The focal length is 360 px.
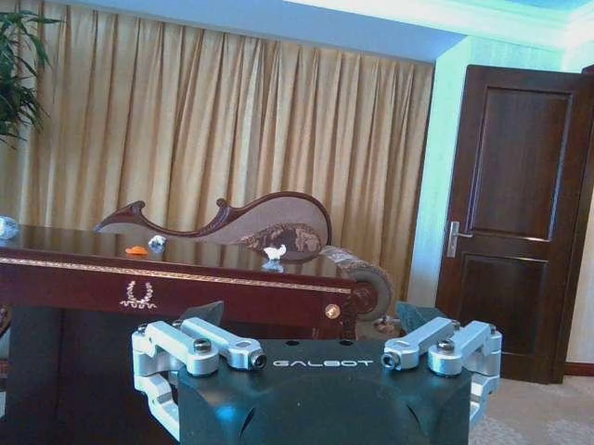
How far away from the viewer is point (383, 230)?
10.862ft

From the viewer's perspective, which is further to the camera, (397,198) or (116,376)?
(397,198)

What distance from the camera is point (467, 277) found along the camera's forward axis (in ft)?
7.83

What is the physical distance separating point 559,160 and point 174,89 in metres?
2.85

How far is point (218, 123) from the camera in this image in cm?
305.8

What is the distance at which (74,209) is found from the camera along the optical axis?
2.96 metres

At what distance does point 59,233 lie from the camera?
122.9 cm

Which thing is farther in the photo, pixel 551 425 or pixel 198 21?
pixel 198 21

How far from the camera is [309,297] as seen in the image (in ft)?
3.39

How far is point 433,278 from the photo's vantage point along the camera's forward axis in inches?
99.48

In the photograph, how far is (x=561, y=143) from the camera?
2286mm

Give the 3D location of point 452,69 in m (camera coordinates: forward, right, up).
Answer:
(2.578, 1.139, 1.109)

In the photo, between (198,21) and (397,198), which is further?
(397,198)

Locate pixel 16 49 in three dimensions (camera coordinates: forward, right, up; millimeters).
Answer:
(2681, -2060, 1306)

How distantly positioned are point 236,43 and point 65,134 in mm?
1582

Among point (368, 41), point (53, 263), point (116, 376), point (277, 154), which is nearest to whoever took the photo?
point (53, 263)

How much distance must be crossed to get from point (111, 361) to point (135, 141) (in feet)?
6.86

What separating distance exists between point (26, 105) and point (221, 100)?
4.475ft

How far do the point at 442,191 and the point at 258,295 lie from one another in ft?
6.41

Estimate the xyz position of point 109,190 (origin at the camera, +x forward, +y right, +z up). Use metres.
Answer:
(2.976, -1.516, 0.283)

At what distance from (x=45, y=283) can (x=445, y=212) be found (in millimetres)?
2240

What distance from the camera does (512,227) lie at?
2.34 meters

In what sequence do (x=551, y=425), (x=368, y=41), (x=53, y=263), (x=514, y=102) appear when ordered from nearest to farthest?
1. (x=53, y=263)
2. (x=551, y=425)
3. (x=514, y=102)
4. (x=368, y=41)
